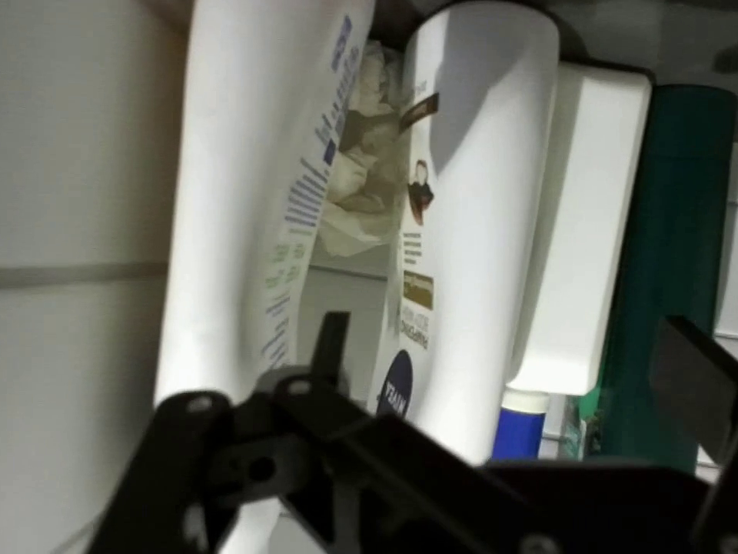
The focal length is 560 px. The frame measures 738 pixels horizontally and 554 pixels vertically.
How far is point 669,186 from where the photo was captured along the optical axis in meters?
0.23

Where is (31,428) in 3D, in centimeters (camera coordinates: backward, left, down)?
(-13.4, 7.7, 3.5)

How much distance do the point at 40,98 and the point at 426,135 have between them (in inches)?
4.43

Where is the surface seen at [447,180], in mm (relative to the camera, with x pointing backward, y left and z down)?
(-190, -27, -33)

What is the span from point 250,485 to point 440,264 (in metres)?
0.10

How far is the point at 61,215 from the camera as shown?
0.436 ft

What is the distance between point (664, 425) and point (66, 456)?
221 millimetres

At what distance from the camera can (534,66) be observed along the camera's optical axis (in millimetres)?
185

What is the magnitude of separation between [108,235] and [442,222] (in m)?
0.10

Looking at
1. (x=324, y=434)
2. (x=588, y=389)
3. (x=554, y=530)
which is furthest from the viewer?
(x=588, y=389)

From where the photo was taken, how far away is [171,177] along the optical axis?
17.7cm

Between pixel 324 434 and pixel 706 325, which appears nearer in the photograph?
pixel 324 434

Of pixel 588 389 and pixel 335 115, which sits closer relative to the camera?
pixel 335 115

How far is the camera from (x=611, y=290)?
0.735 feet

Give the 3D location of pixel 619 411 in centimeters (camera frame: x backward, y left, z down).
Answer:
(-23.7, -10.8, 5.8)

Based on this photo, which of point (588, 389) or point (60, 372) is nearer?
point (60, 372)

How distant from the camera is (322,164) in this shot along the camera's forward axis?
0.638 feet

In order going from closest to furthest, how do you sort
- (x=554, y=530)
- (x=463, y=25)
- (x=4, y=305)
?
1. (x=554, y=530)
2. (x=4, y=305)
3. (x=463, y=25)

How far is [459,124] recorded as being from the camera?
0.19 m

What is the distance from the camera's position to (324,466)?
0.10m

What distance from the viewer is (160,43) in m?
0.16

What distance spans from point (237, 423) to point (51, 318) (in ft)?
0.19

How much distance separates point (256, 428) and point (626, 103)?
0.19 m
